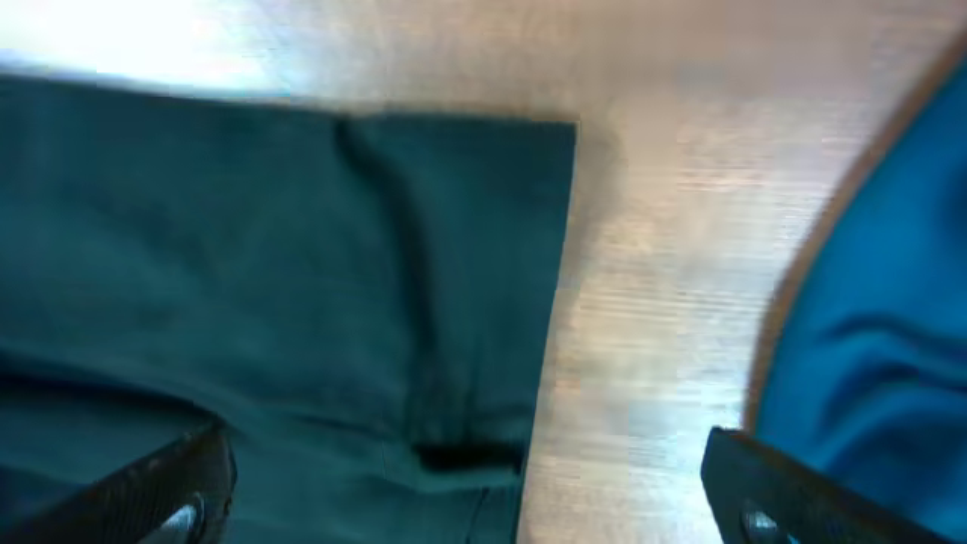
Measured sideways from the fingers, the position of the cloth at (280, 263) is 7.1 centimeters to the left.
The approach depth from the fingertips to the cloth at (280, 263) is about 8.7 centimeters.
